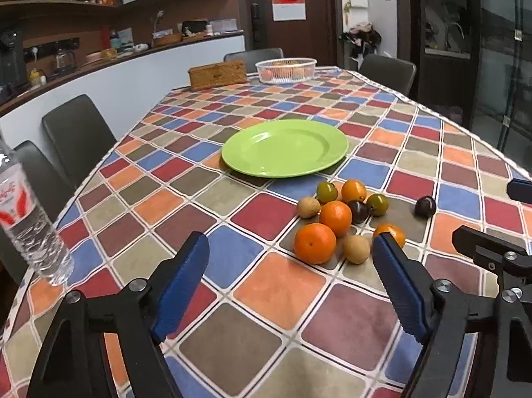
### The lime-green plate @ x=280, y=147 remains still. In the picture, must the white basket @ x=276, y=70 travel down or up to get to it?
Down

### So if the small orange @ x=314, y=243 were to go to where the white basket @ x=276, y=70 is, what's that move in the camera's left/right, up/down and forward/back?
Left 7.9cm, up 45.9cm, forward 71.9cm

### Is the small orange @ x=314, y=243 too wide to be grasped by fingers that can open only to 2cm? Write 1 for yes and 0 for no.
1

